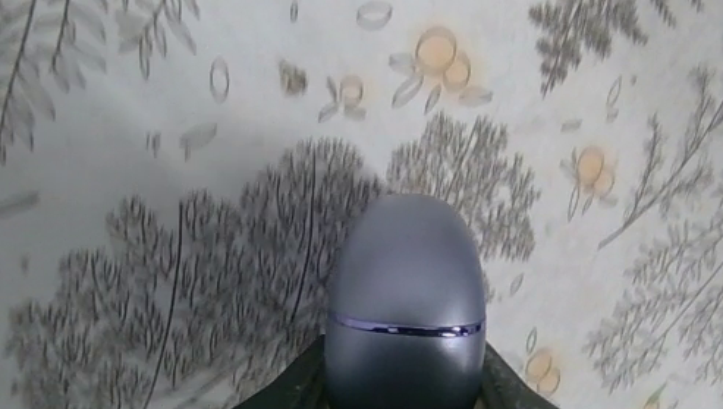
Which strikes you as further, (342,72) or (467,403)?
(342,72)

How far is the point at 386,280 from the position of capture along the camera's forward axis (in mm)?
98

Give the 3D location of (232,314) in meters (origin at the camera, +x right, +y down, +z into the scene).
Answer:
(-0.029, 0.025, 0.143)

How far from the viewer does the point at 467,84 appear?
0.526ft

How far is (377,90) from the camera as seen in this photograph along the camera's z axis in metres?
0.151

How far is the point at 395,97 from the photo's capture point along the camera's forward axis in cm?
15.3

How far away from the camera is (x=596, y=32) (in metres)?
0.175

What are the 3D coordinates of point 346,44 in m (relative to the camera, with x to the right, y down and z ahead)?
(-0.003, -0.036, 0.147)

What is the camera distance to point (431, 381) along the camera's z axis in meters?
0.097

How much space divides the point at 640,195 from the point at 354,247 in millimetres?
123

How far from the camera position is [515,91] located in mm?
167

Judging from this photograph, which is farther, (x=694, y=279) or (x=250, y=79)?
(x=694, y=279)

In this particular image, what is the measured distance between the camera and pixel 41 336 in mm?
128

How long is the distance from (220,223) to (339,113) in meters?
0.037

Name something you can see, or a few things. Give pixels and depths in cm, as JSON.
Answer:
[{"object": "charging case", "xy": [402, 330], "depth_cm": 9.6}]

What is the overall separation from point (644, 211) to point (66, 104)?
16.0 centimetres

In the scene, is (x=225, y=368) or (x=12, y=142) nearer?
(x=12, y=142)

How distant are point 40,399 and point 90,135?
54 mm
